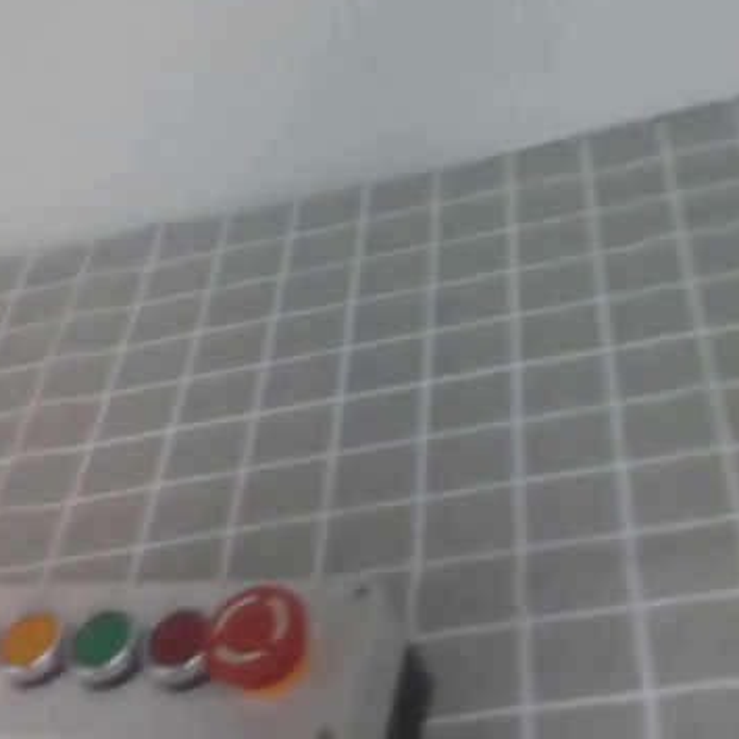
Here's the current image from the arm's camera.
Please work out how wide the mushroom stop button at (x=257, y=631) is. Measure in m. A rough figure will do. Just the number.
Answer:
0.04
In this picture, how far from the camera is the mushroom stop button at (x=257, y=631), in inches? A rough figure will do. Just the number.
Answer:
17
